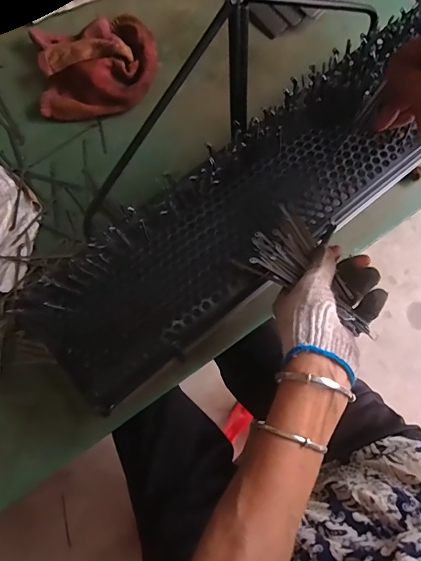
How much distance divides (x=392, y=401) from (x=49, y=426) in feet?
2.863

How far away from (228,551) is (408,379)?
932 mm

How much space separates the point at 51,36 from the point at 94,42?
9.8 centimetres

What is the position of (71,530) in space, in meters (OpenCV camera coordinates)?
(-0.321, 0.578, 0.928)

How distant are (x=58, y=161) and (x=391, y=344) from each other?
3.120 ft

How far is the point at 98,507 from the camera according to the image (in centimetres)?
93.8

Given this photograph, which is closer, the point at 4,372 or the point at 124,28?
the point at 4,372

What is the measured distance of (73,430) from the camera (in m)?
0.467

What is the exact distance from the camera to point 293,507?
0.294m

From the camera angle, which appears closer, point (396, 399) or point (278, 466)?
point (278, 466)

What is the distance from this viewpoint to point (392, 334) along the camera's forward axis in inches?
43.32

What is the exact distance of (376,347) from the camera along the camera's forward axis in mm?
1084

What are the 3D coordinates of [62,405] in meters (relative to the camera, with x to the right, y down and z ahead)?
(-0.173, 0.146, 0.470)

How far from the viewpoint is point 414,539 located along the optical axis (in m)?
0.290

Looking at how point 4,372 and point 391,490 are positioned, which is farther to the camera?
point 4,372

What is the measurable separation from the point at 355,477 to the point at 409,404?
72.8 cm

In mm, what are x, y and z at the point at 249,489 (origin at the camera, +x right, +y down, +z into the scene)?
(28, 153, 292)

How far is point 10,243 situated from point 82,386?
203 mm

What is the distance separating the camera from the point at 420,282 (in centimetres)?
112.6

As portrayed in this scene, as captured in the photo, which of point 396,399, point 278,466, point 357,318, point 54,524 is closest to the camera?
point 278,466

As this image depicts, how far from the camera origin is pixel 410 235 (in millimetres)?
1145

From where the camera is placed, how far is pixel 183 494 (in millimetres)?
492

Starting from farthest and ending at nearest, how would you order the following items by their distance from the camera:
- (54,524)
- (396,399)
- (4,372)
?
(396,399) > (54,524) > (4,372)
